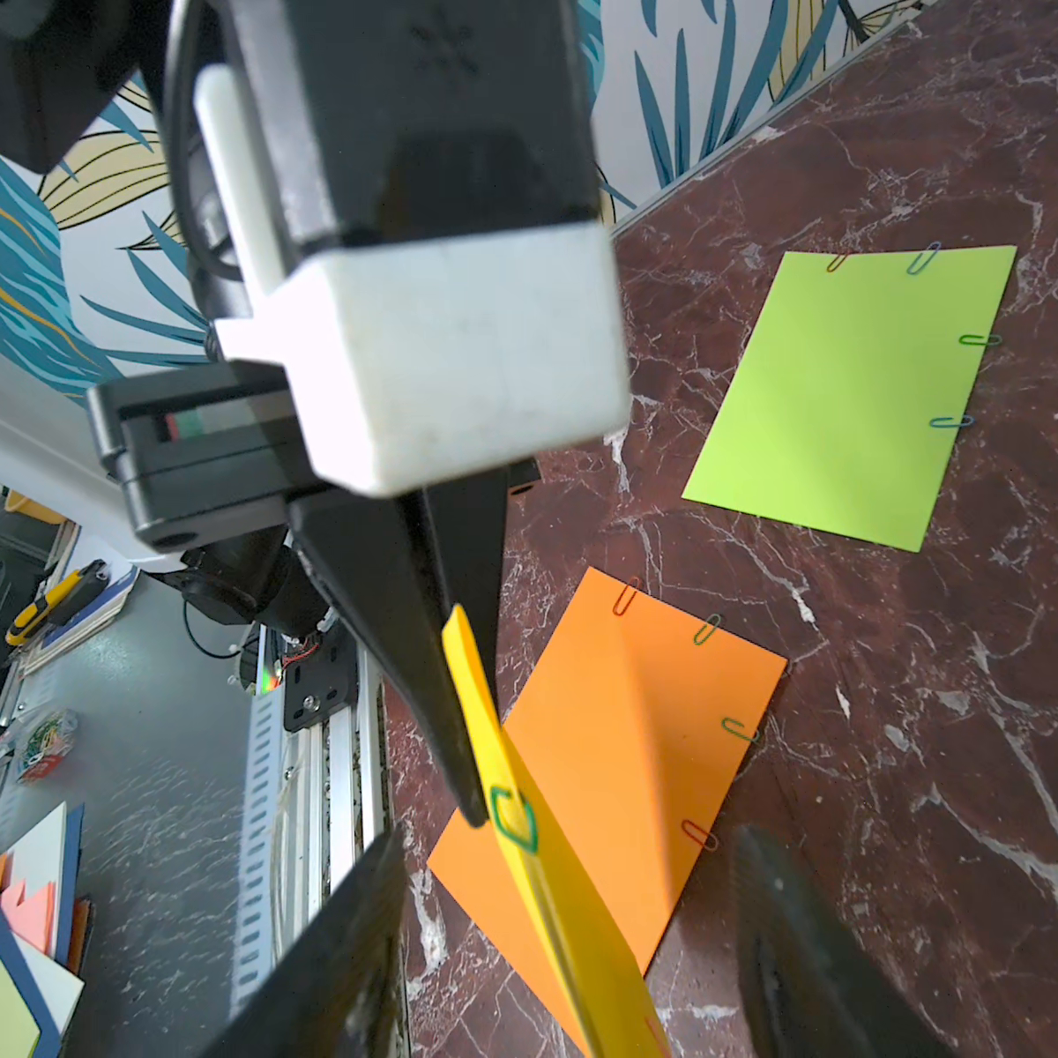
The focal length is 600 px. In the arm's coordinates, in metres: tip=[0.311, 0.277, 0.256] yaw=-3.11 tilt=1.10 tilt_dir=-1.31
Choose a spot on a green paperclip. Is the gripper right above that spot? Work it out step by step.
Green paperclip: at (514, 818)
Spot straight below the gripper: (780, 916)
Error right in the picture ≈ -0.017 m
Error up in the picture ≈ 0.009 m
Picture right, in the arm's axes = (cos(yaw), sin(yaw)) = (cos(-3.11), sin(-3.11)) = (-1.000, -0.032)
Picture up, in the arm's axes = (-sin(yaw), cos(yaw)) = (0.032, -1.000)
Move = error right · picture right + error up · picture up = -0.017 · (-1.000, -0.032) + 0.009 · (0.032, -1.000) = (0.017, -0.008) m
Target = tip + move = (0.311, 0.277) + (0.017, -0.008) = (0.328, 0.269) m
Length of the move = √(0.017² + (-0.008)²) = 0.019 m
Lined up (within 0.02 m)? 0.019 < 0.02, so yes
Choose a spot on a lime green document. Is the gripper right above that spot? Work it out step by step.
Lime green document: at (852, 395)
Spot straight below the gripper: (780, 916)
Error right in the picture ≈ 0.097 m
Error up in the picture ≈ 0.270 m
Picture right, in the arm's axes = (cos(yaw), sin(yaw)) = (cos(-3.11), sin(-3.11)) = (-1.000, -0.032)
Picture up, in the arm's axes = (-sin(yaw), cos(yaw)) = (0.032, -1.000)
Move = error right · picture right + error up · picture up = 0.097 · (-1.000, -0.032) + 0.270 · (0.032, -1.000) = (-0.088, -0.273) m
Target = tip + move = (0.311, 0.277) + (-0.088, -0.273) = (0.223, 0.004) m
Length of the move = √((-0.088)² + (-0.273)²) = 0.287 m
Lined up (within 0.02 m)? 0.287 ≥ 0.02, so no
